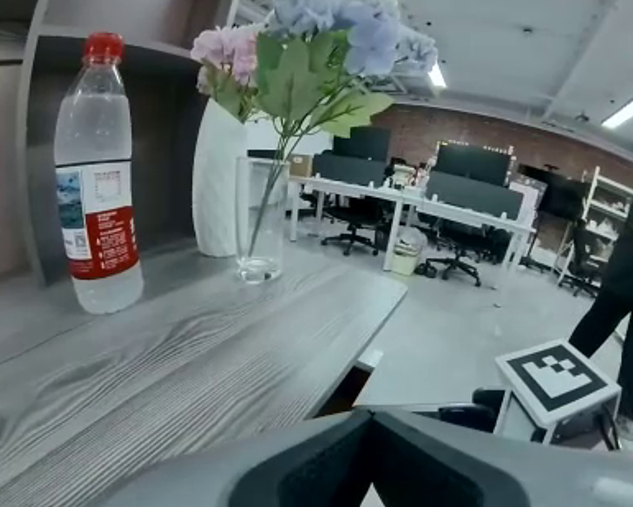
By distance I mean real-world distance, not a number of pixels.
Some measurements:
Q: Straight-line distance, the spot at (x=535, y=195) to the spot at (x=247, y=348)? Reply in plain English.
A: Roughly 2.28 m in a straight line.
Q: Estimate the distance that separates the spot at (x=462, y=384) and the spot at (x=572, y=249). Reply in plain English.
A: ~3.56 m
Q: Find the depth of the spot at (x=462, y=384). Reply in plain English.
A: Around 0.97 m.
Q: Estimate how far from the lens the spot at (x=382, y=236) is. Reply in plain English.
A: About 2.97 m from the camera.
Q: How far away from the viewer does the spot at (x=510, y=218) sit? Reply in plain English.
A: 1.62 m.
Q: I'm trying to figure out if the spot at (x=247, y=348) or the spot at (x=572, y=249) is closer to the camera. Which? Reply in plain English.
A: The spot at (x=247, y=348) is nearer.
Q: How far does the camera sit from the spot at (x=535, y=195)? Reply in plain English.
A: Somewhere near 1.51 m.
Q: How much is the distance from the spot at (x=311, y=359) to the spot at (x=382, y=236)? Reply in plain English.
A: ~2.92 m
